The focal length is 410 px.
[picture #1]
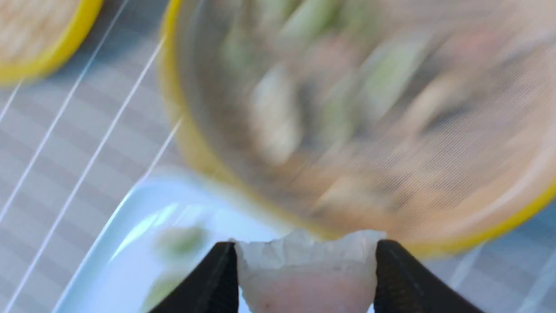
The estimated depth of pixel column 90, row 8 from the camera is 30.9 cm.
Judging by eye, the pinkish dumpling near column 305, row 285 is 11.3 cm from the camera.
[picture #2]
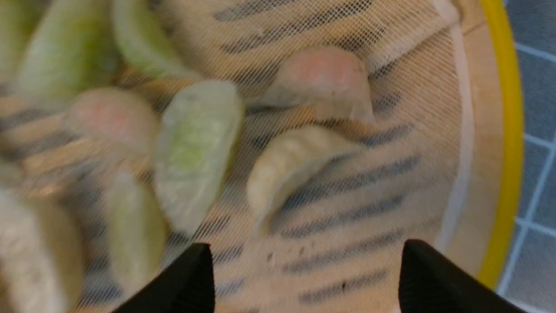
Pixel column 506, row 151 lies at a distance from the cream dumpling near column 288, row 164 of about 7.9 cm.
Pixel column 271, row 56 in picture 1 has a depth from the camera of 27.6 cm.
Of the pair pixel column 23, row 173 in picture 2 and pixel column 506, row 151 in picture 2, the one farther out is pixel column 23, row 173 in picture 2.
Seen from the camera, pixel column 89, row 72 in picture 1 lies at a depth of 34.6 cm.
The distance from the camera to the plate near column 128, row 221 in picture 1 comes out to 31.9 cm.
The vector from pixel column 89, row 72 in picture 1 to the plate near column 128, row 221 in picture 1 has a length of 12.8 cm.
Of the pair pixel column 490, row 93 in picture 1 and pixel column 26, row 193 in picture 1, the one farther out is pixel column 26, row 193 in picture 1.
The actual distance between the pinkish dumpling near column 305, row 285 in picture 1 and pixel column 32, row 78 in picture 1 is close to 33.9 cm.
